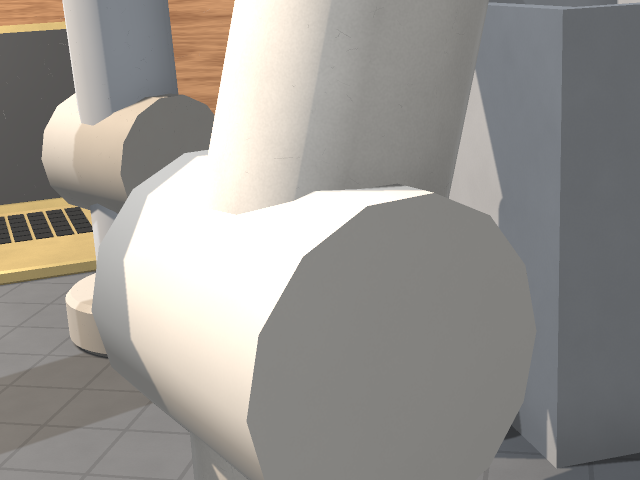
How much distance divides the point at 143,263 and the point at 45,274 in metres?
0.558

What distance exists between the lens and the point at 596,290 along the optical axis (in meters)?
0.468

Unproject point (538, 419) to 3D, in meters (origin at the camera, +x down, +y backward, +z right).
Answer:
(0.091, -0.500, 0.110)

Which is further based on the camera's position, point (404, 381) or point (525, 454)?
point (525, 454)

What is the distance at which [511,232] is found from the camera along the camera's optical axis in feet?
1.658

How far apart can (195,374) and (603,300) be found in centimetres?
25.9

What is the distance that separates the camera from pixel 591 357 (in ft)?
1.563

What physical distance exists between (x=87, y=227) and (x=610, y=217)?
1.988 ft

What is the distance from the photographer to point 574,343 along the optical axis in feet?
1.548

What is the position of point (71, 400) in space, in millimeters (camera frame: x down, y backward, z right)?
(96, -595, -149)

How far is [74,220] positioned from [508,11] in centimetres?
60.8

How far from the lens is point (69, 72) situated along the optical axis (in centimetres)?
107.5

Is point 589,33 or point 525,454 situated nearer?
point 589,33

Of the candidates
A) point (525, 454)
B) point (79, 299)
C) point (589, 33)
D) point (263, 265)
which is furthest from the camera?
point (79, 299)

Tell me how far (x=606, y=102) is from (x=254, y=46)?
0.712ft

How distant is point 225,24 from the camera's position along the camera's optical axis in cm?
117.6

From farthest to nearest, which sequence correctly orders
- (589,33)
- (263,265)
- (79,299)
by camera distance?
(79,299) > (589,33) > (263,265)

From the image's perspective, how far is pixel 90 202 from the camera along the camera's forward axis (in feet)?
2.173

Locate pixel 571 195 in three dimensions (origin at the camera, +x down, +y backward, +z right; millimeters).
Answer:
(-20, -452, 115)

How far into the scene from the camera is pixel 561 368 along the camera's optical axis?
1.553 ft

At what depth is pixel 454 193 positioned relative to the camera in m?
0.575

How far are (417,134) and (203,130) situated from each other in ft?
1.263
